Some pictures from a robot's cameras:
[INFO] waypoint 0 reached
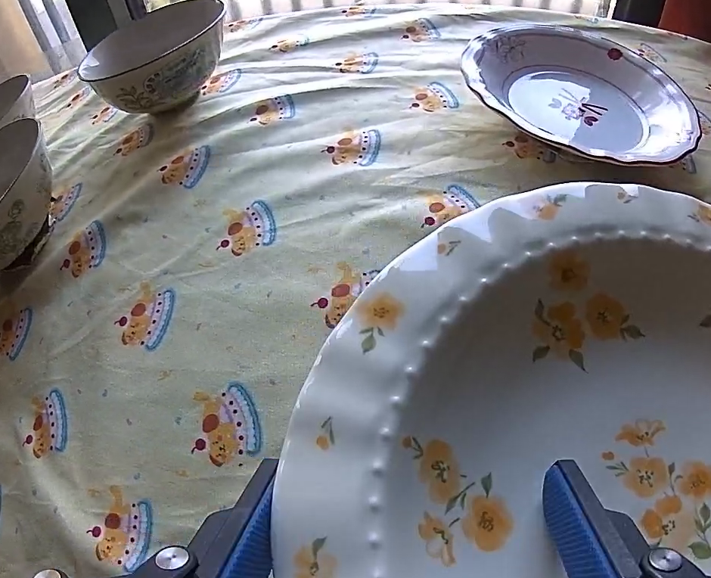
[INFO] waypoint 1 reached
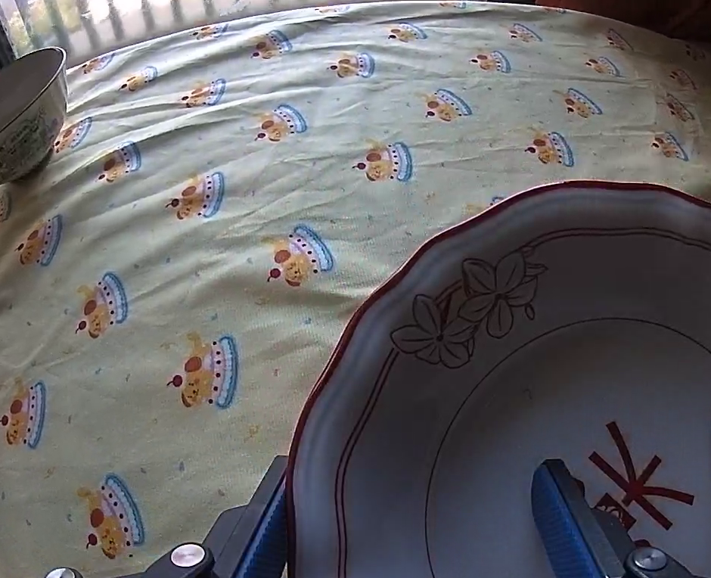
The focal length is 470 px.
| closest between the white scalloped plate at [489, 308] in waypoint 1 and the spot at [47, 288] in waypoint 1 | white scalloped plate at [489, 308] in waypoint 1 |
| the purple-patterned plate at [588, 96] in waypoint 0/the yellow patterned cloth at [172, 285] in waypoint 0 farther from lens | purple-patterned plate |
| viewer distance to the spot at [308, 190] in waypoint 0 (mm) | 272 |
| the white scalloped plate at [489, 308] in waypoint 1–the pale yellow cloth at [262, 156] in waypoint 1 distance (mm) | 211 |
